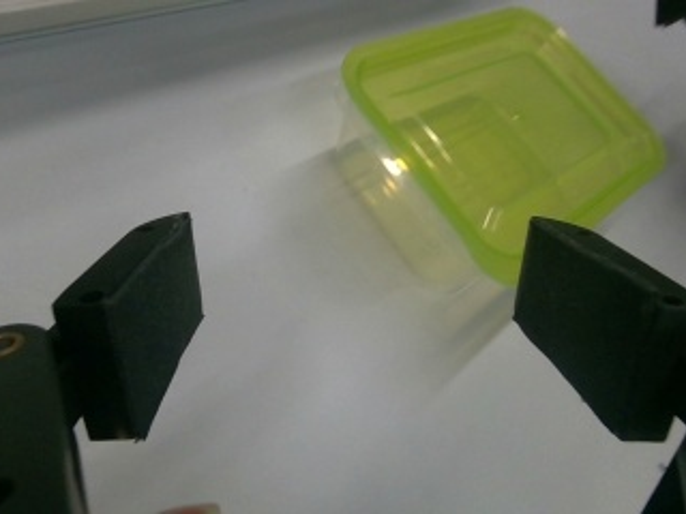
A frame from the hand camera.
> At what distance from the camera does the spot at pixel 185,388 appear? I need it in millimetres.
roughly 151 millimetres
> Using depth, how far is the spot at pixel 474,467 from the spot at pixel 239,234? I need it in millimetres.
roughly 127 millimetres
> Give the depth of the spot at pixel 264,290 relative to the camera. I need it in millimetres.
roughly 177 millimetres
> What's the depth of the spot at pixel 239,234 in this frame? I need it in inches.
roughly 7.2 inches
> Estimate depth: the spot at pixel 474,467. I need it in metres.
roughly 0.175 metres
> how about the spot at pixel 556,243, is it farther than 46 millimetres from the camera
yes
